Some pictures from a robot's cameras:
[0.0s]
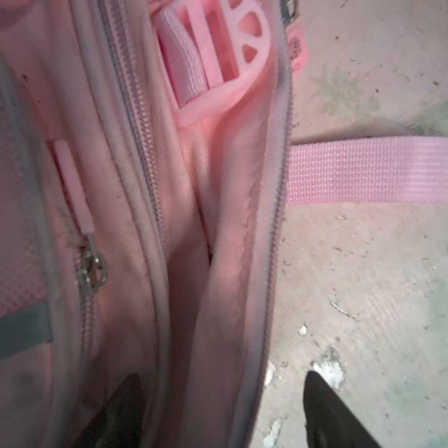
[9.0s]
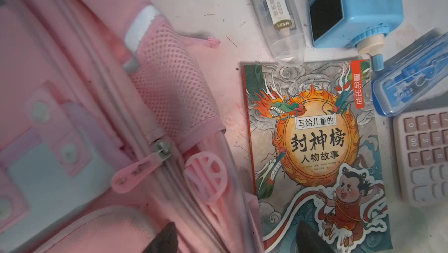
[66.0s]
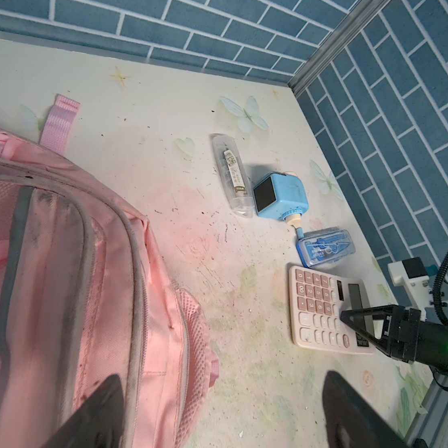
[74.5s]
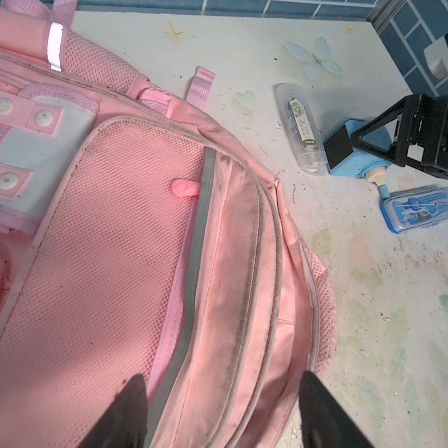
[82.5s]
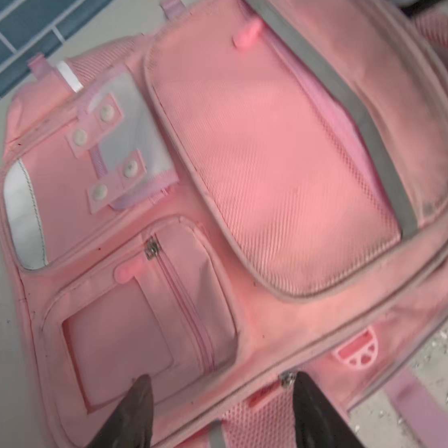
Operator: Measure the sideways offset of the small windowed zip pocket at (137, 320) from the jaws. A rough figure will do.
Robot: 2 inches left
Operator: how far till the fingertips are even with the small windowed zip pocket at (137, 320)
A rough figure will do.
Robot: 3 inches
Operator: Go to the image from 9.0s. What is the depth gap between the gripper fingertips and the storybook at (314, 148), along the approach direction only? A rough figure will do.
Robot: 5 inches
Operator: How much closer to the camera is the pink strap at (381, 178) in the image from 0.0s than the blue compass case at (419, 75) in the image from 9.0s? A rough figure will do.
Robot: 4 inches
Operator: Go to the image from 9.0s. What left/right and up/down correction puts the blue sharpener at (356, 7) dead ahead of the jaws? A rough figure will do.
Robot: 5 inches right, then 4 inches up
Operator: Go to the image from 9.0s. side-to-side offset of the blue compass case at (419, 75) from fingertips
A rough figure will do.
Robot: 10 inches right
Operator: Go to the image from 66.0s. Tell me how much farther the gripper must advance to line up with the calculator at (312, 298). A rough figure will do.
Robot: 11 inches
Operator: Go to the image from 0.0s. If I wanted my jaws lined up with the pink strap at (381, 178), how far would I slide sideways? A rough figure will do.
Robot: 3 inches right
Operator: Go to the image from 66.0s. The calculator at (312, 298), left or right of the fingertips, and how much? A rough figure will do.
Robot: 6 inches right
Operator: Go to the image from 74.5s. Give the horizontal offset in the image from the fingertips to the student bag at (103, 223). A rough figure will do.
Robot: 3 inches left
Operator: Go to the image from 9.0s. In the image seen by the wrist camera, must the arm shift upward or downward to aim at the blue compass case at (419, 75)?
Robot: Up
